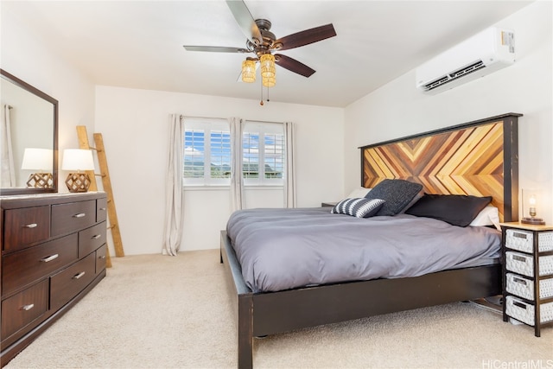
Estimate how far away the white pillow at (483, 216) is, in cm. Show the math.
Endpoints: (469, 225), (500, 225)
Real size ≈ 25.4 cm
Size in pixels = 500 - 469 = 31 px
Focal length ≈ 260 px
Distance from the camera = focal length × real size / size in pixels = 260 × 25.4 / 31 = 213.0 cm
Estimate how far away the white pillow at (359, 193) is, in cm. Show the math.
Endpoints: (346, 198), (371, 189)
Real size ≈ 35.5 cm
Size in pixels = √((371 - 346)² + (198 - 189)²) = 27 px
Distance from the camera = focal length × real size / size in pixels = 260 × 35.5 / 27 = 341.9 cm
